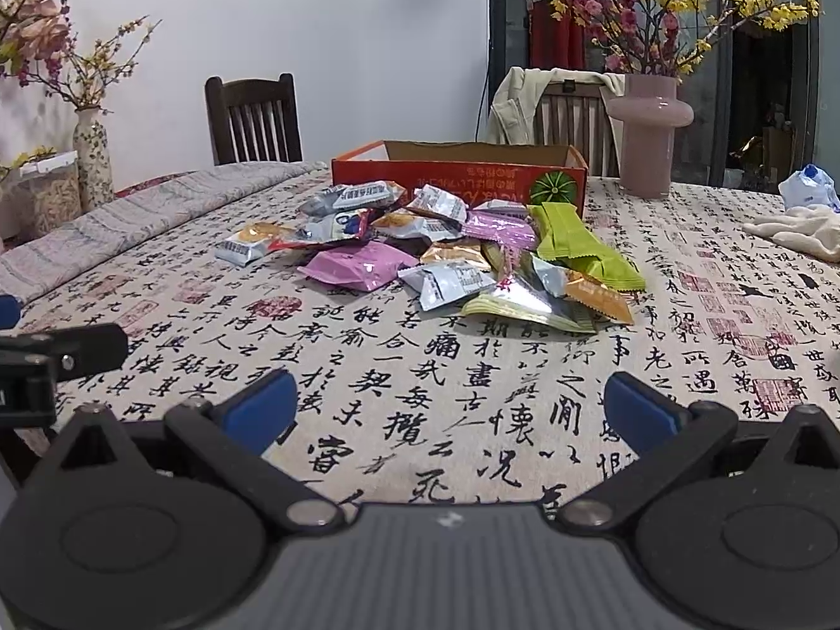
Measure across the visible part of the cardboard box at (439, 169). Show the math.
Actual size ≈ 31.7 cm
Endpoints: (332, 162), (586, 180)
Size in the image = √((586 - 332)² + (180 - 162)²) = 255 px
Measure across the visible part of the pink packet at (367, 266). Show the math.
Actual size ≈ 9.1 cm
Endpoints: (311, 277), (414, 257)
Size in the image = √((414 - 311)² + (277 - 257)²) = 105 px
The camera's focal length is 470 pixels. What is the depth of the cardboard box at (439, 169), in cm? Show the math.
Depth = focal length · actual size / size in the image = 470 · 31.7 / 255 = 58.4 cm
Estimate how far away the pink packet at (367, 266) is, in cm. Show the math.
Depth = focal length · actual size / size in the image = 470 · 9.1 / 105 = 40.7 cm
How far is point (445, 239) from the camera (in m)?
0.438
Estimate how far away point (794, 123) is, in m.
3.065
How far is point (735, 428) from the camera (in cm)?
7.6
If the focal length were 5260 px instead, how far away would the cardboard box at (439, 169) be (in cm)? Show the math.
Depth = focal length · actual size / size in the image = 5260 · 31.7 / 255 = 653.9 cm
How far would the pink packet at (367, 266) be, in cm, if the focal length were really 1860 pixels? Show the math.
Depth = focal length · actual size / size in the image = 1860 · 9.1 / 105 = 161.2 cm
